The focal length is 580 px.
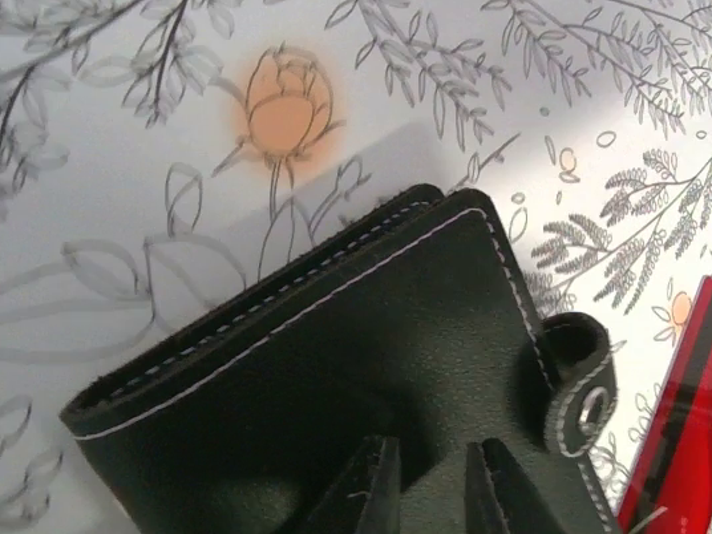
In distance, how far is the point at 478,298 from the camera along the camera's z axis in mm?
102

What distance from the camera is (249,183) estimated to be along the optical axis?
0.101m

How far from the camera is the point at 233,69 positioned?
0.323ft

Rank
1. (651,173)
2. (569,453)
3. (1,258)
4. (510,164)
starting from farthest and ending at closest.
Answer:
(651,173) > (510,164) > (569,453) > (1,258)

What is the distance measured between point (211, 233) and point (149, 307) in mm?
15

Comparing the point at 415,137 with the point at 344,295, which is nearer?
the point at 344,295

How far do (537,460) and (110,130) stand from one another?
0.314ft

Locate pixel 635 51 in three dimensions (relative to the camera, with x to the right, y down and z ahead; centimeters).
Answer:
(7.7, -5.9, 14.9)

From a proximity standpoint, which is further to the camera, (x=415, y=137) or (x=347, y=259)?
(x=415, y=137)

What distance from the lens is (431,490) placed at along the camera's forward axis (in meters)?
0.103

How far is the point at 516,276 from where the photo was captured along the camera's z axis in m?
0.105

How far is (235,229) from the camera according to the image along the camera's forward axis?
0.100 metres

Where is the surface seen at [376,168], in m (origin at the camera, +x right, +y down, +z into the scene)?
(0.004, -0.019, 0.112)

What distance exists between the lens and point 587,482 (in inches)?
4.67

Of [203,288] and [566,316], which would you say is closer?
[203,288]

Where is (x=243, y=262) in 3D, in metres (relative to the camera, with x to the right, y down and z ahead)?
(-0.019, -0.001, 0.101)

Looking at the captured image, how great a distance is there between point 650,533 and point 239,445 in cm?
14.1

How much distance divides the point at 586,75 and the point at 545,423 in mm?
88

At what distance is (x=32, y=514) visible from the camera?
0.291 feet

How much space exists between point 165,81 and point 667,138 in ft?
0.450

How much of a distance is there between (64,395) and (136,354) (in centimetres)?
1.1

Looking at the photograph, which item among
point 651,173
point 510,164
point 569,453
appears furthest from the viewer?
point 651,173

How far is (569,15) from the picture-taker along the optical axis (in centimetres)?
13.6
